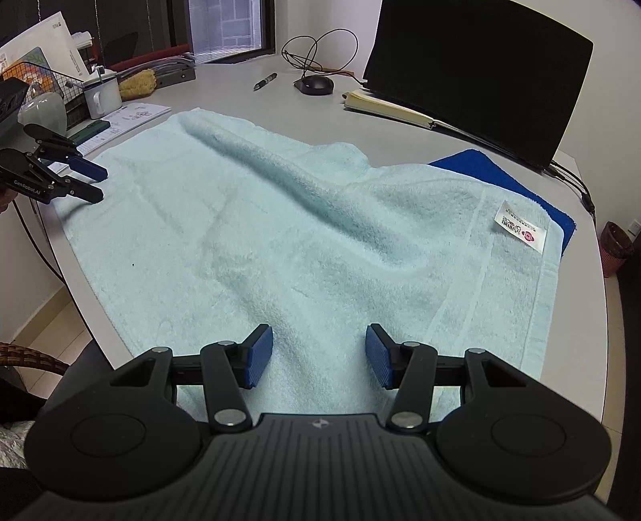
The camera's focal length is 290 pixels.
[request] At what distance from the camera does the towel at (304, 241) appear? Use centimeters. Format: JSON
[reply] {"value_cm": 21.9}
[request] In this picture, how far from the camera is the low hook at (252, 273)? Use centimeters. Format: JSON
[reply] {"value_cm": null}
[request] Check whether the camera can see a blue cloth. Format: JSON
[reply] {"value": true}
